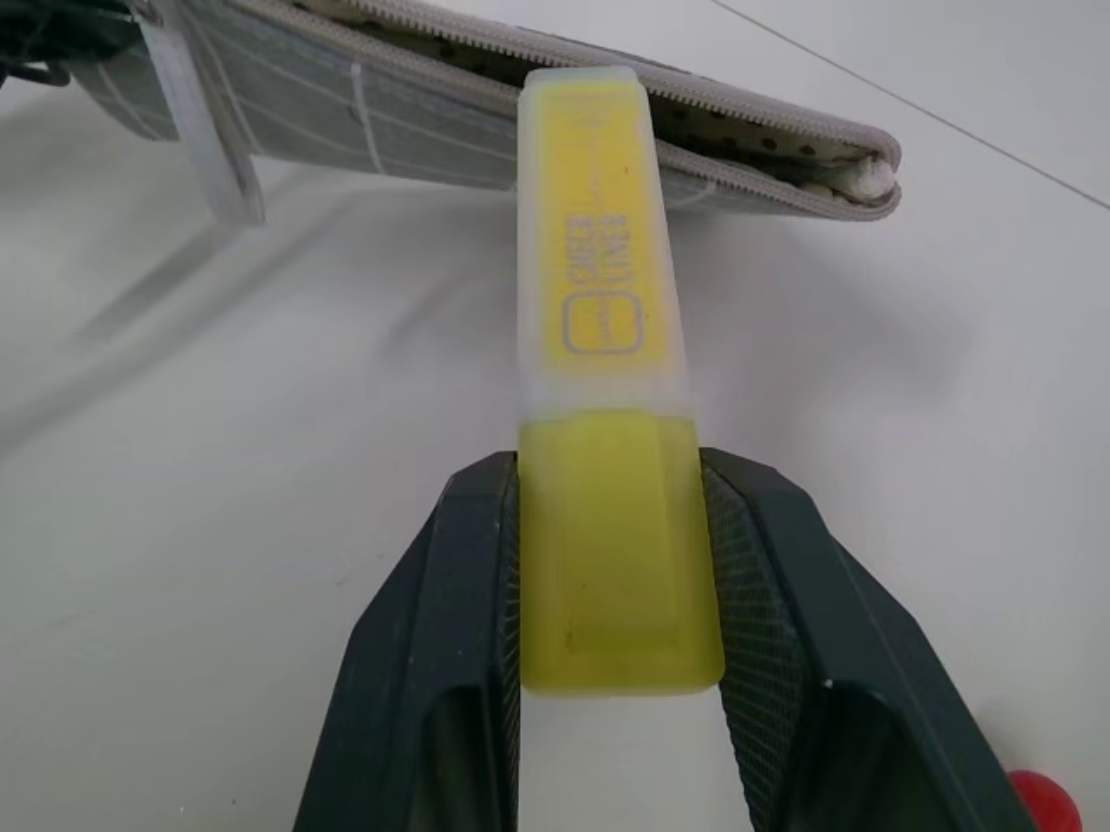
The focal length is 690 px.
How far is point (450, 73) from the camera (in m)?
0.143
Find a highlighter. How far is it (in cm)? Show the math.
Pixel: (604, 432)
Endpoints: (523, 383), (686, 380)
Size in the image = √((686 − 523)² + (383 − 380)²) = 163 px
True size ≈ 2.2 cm
Distance = focal length × true size / size in the image = 690 × 2.2 / 163 = 9.3 cm
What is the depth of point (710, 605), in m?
0.079
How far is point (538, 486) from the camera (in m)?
0.086
